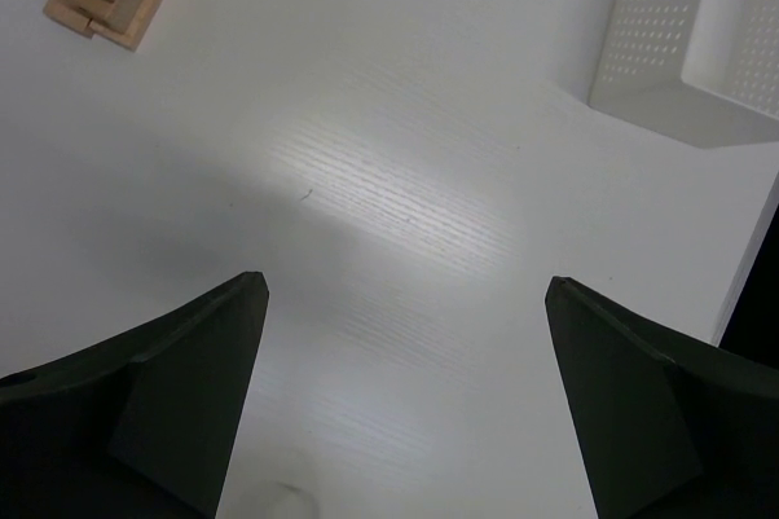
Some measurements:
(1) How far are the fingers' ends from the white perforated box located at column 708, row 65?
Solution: 40.2 centimeters
